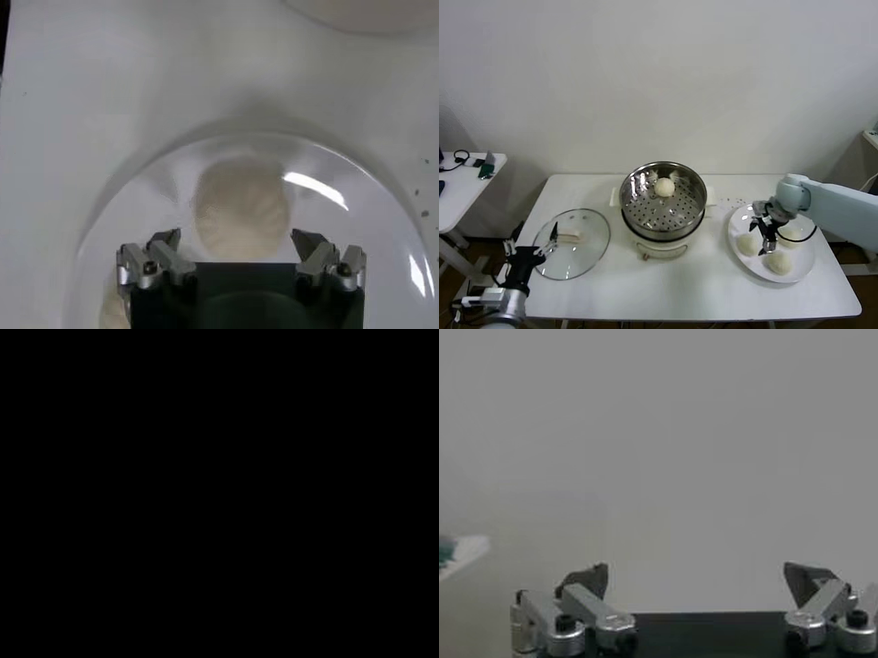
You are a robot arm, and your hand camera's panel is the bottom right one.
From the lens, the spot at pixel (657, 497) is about 0.679 metres away.
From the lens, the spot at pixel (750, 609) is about 0.689 metres away.
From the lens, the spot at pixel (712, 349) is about 0.624 metres away.
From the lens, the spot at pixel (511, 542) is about 0.733 metres away.
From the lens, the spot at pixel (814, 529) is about 0.649 metres away.
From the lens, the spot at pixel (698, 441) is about 0.653 metres away.
